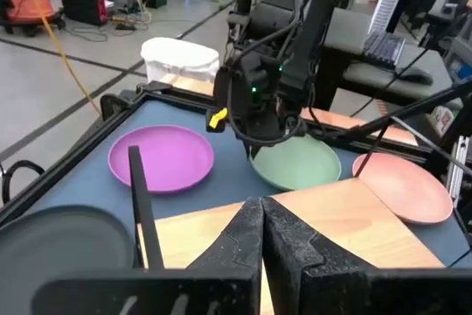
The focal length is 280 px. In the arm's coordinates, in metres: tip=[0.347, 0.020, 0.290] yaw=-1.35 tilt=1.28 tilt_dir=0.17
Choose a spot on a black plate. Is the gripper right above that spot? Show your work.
Black plate: pixel (69, 239)
Spot straight below the gripper: below the picture
Offset right in the picture ≈ -0.209 m
Offset up in the picture ≈ 0.175 m
Picture right, in the arm's axes = (cos(yaw), sin(yaw)) = (cos(-1.35), sin(-1.35)) = (0.219, -0.976)
Picture up, in the arm's axes = (-sin(yaw), cos(yaw)) = (0.976, 0.219)
Move = offset right × picture right + offset up × picture up = -0.209 × (0.219, -0.976) + 0.175 × (0.976, 0.219) = (0.125, 0.242) m
New position = tip + move = (0.347, 0.020) + (0.125, 0.242) = (0.472, 0.262) m
Distance to move = √(0.125² + 0.242²) = 0.272 m
Lined up (within 0.02 m)? 0.272 ≥ 0.02, so no
